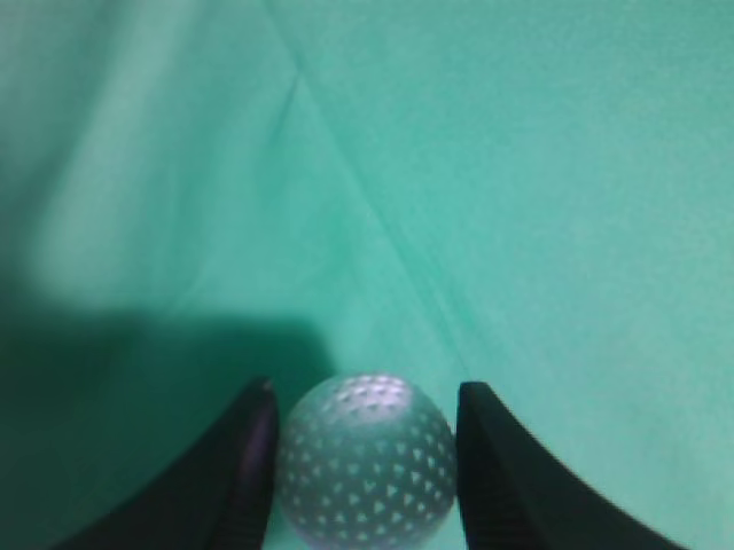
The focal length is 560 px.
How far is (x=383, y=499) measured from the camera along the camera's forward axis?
0.364 feet

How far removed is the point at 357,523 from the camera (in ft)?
0.363

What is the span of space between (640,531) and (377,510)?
54 millimetres

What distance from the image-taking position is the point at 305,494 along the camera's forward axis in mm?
113

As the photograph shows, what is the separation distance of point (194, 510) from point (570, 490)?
0.164 feet

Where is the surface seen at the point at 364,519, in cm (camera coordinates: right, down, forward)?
(-0.1, 5.2, 11.1)

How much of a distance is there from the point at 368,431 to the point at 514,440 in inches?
1.37

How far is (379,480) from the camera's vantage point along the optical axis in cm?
11.1

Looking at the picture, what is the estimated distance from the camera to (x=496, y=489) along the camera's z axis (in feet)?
0.281

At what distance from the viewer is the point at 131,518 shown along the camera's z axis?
0.227 feet

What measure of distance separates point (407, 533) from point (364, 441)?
0.019 metres

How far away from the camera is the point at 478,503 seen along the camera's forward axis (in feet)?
0.316

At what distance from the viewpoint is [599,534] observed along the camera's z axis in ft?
0.219

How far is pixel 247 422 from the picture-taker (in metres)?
0.095

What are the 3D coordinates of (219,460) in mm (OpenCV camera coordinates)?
(-22, 30, 84)

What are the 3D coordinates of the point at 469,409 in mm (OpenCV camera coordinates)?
(18, 28, 103)

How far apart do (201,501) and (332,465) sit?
4.4cm
